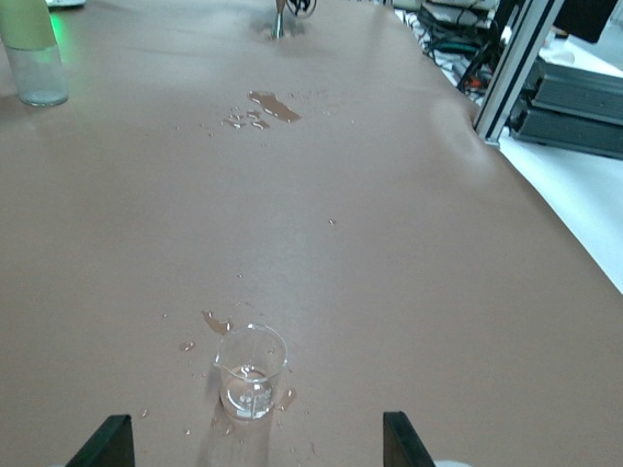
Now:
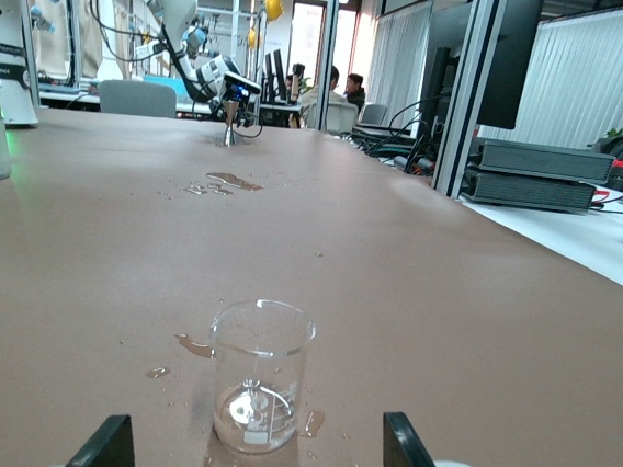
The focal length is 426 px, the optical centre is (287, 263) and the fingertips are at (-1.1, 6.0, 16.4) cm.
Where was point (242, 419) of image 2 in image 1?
[234, 403]
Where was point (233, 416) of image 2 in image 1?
[229, 398]
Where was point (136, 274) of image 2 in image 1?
[174, 240]
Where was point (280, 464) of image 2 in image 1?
[258, 429]
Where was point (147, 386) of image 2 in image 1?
[177, 358]
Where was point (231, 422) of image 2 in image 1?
[230, 401]
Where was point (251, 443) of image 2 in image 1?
[241, 416]
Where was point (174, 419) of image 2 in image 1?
[195, 387]
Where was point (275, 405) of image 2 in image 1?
[258, 392]
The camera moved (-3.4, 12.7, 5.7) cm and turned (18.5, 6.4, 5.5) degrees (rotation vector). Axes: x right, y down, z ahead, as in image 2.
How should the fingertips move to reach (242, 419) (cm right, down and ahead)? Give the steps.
In image 1: (234, 403)
Lens distortion: small
Without the rotation = (234, 403) rotated by (-18.5, -6.4, -5.5) degrees = (194, 594)
Parallax in y = 594 - 419 = 175 px
Pixels from centre = 594 - 263 = 331 px
Depth = (focal length × move down - pixels from centre × move ahead) / parallax = (426 × 12.7 - 331 × 5.7) / 175 = (5410.2 - 1886.7) / 175 = 3523.5 / 175 = 20.1 cm
Right of the camera = (x - centre x) × depth / focal length = (242 - 287) × 20.1 / 426 = -2.1 cm
Down from the camera = (y - centre y) × depth / focal length = (419 - 263) × 20.1 / 426 = 7.4 cm
From the fingertips = (right, down, depth) - fingertips = (-2.1, 7.4, 20.1) - (-1.1, 6.0, 16.4) = (-1.0, 1.4, 3.7) cm
Would the fingertips close on that exact spot? no
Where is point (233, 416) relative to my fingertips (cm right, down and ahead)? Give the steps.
In image 1: (229, 398)
Lens distortion: small
Without the rotation = (229, 398) rotated by (-18.5, -6.4, -5.5) degrees = (187, 588)
Parallax in y = 588 - 416 = 172 px
Pixels from centre = 588 - 263 = 325 px
Depth = (focal length × move down - pixels from centre × move ahead) / parallax = (426 × 12.7 - 325 × 5.7) / 172 = (5410.2 - 1852.5) / 172 = 3557.7 / 172 = 20.7 cm
Right of the camera = (x - centre x) × depth / focal length = (233 - 287) × 20.7 / 426 = -2.6 cm
Down from the camera = (y - centre y) × depth / focal length = (416 - 263) × 20.7 / 426 = 7.4 cm
From the fingertips = (right, down, depth) - fingertips = (-2.6, 7.4, 20.7) - (-1.1, 6.0, 16.4) = (-1.5, 1.4, 4.3) cm
Would the fingertips close on that exact spot? no
